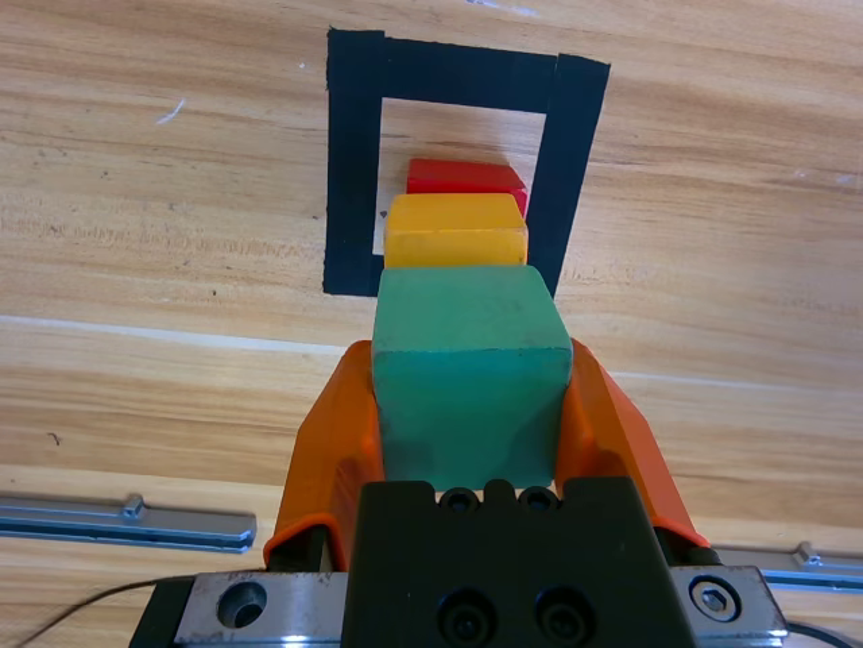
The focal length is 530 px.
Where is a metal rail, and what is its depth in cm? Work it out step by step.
Pixel: (122, 521)
Edge pixels: (126, 544), (129, 495)
Size in pixels = √((129 - 126)² + (544 - 495)²) = 49 px
Real size ≈ 2.6 cm
Distance from the camera = focal length · real size / size in pixels = 530 · 2.6 / 49 = 28.1 cm
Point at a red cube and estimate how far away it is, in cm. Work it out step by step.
Pixel: (464, 178)
Edge pixels: (409, 170), (525, 192)
Size in pixels = √((525 - 409)² + (192 - 170)²) = 118 px
Real size ≈ 4.3 cm
Distance from the camera = focal length · real size / size in pixels = 530 · 4.3 / 118 = 19.3 cm
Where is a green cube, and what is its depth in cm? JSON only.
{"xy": [464, 371], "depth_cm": 11.1}
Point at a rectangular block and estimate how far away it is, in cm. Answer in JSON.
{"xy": [456, 232], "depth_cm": 13.7}
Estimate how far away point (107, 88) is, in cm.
19.5
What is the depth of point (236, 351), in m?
0.249
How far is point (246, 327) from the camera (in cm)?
24.3
